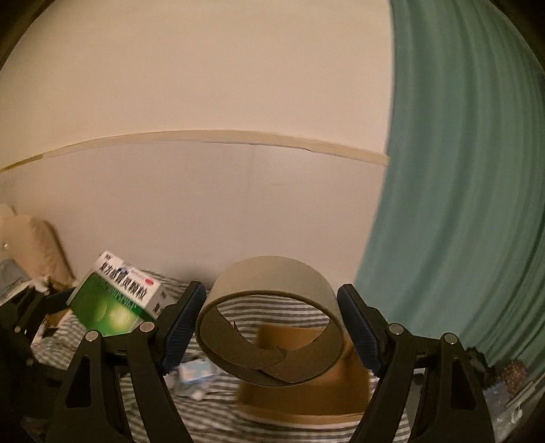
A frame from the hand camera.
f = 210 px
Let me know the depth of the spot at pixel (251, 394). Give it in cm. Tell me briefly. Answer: The camera sees the spot at pixel (251, 394) at a depth of 31.0 cm.
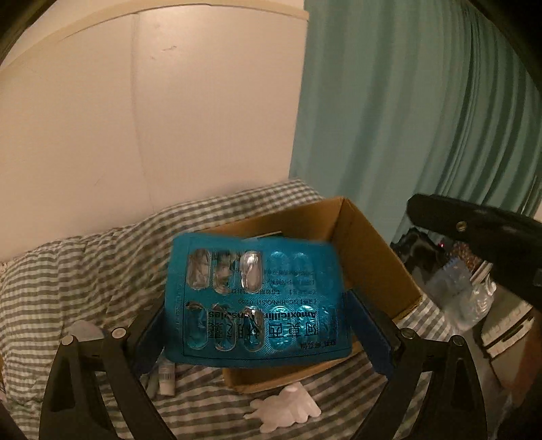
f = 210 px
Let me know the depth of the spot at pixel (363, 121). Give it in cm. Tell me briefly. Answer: The camera sees the spot at pixel (363, 121) at a depth of 59.0 cm.
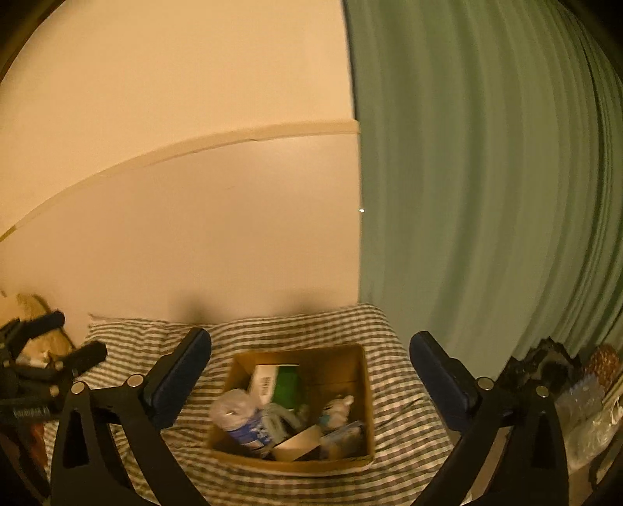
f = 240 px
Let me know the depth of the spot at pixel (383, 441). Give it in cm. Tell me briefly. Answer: The camera sees the spot at pixel (383, 441) at a depth of 29.1 cm.
